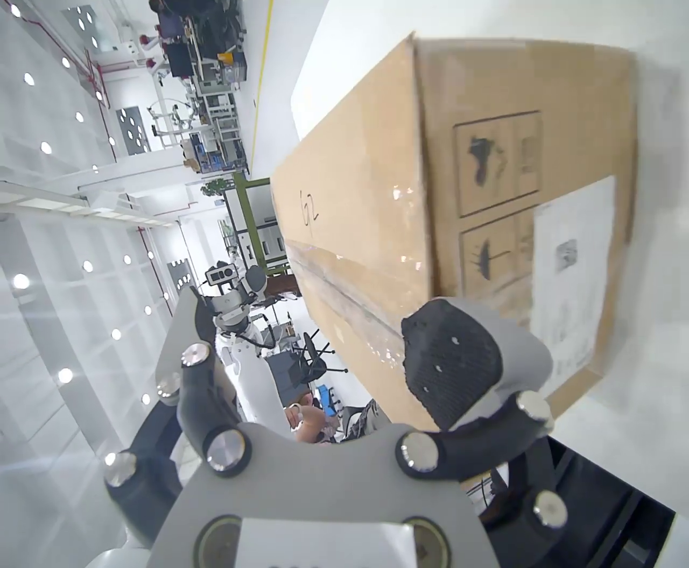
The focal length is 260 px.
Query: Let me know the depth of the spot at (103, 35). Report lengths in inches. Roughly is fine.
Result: Around 167in.
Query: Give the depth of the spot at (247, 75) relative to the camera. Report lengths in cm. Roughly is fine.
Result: Estimated at 356cm.
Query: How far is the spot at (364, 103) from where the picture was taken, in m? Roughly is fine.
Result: 0.10m or so.
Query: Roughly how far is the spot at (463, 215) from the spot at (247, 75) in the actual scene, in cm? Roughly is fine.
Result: I'd say 470cm.
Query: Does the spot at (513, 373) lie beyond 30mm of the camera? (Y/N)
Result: Y
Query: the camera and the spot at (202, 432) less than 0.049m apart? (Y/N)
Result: N
